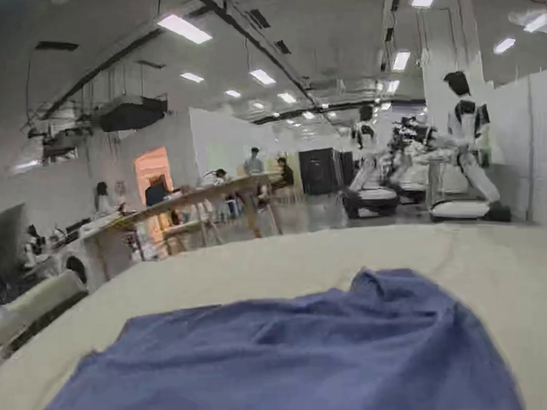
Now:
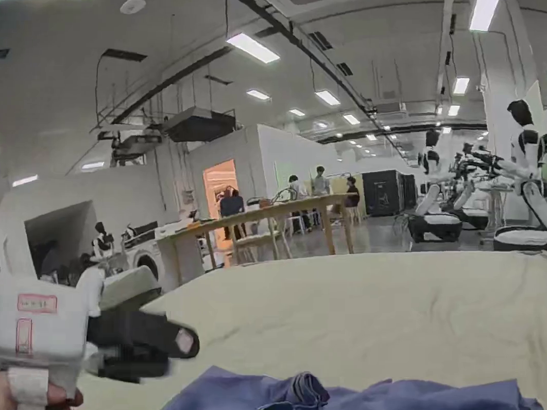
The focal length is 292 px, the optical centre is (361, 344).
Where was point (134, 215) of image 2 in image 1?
[65, 214]
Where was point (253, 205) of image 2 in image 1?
[178, 192]
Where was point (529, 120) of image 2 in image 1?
[466, 90]
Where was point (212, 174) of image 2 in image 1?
[144, 162]
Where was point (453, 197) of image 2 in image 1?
[390, 172]
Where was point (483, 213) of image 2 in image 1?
[421, 187]
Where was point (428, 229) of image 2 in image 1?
[363, 205]
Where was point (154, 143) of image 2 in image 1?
[84, 135]
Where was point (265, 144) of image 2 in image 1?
[197, 129]
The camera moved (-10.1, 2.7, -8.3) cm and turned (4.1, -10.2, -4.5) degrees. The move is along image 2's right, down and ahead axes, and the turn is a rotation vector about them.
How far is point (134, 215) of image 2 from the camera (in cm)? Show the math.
In image 1: (65, 214)
Lens distortion: too large to triangulate
Depth ≈ 544.3 cm
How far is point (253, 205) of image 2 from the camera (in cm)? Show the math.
In image 1: (178, 192)
Lens distortion: too large to triangulate
Depth ≈ 215.4 cm
